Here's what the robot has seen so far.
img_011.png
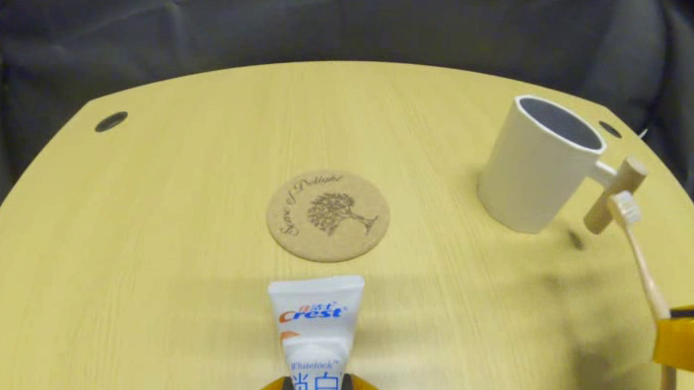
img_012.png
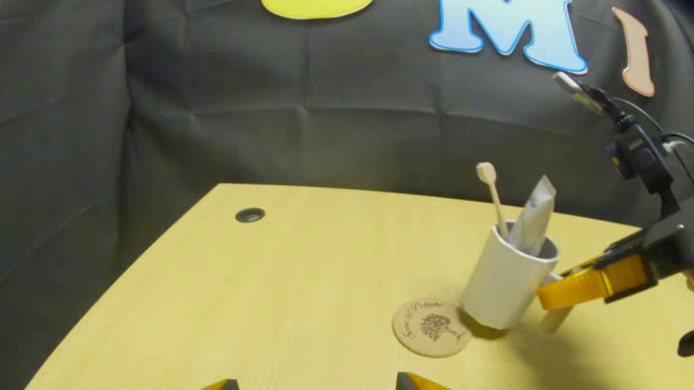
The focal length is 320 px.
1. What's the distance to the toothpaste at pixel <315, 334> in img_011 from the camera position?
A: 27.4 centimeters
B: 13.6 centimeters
B
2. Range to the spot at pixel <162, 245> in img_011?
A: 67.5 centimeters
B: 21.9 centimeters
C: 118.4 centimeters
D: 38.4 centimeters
B
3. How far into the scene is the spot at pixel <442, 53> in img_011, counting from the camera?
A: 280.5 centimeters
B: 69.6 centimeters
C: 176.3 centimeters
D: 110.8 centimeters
B
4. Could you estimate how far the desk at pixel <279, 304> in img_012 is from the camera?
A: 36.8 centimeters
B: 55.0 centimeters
A
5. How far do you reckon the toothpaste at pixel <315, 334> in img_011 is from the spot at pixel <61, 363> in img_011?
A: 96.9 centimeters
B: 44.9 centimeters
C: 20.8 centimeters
C
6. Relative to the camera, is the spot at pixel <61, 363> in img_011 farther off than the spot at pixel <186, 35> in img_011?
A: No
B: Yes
A
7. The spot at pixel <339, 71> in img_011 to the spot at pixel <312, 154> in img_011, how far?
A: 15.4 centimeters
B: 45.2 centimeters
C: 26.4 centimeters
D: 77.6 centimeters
C
